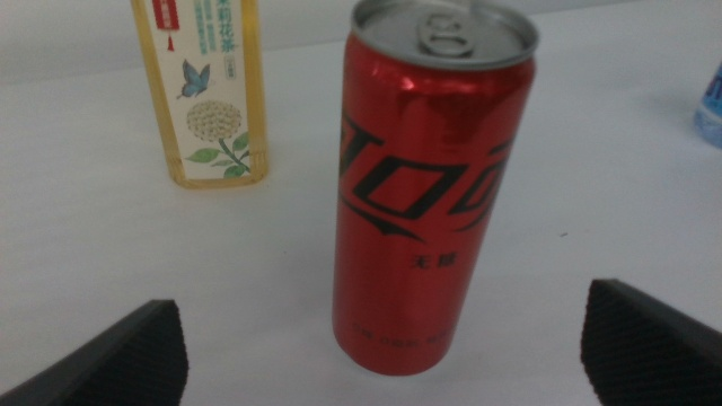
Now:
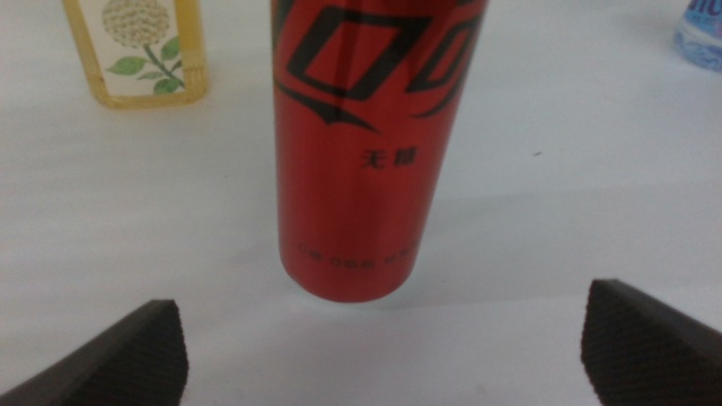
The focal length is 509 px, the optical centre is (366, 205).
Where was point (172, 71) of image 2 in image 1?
[240, 159]
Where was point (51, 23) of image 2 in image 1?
[132, 108]
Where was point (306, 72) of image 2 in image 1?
[368, 197]
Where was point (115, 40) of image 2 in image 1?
[196, 135]
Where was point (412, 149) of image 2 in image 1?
[452, 254]
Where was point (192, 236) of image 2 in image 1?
[256, 308]
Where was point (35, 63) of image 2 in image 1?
[120, 146]
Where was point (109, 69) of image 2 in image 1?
[188, 158]
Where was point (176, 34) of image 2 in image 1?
[246, 130]
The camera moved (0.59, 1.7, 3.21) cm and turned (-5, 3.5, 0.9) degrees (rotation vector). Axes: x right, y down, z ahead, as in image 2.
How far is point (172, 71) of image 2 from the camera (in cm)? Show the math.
Match in image 1: (240, 159)
Lens distortion: small
Corrected for the turn = (240, 159) rotated by (5, -3.5, -0.9) degrees = (204, 115)
Parallax in y = 115 - 71 = 44 px
Pixels from centre = 115 - 205 = -90 px
Depth = (focal length · move down - pixels from centre · move ahead) / parallax = (509 · 1.7 - (-90) · 3.21) / 44 = (865.3 - (-288.9)) / 44 = 1154.2 / 44 = 26.2 cm
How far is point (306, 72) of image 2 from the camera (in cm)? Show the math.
Match in image 1: (368, 197)
Lens distortion: small
Corrected for the turn = (368, 197) rotated by (5, -3.5, -0.9) degrees = (336, 153)
Parallax in y = 153 - 72 = 81 px
Pixels from centre = 153 - 205 = -52 px
Depth = (focal length · move down - pixels from centre · move ahead) / parallax = (509 · 1.7 - (-52) · 3.21) / 81 = (865.3 - (-166.92)) / 81 = 1032.22 / 81 = 12.7 cm
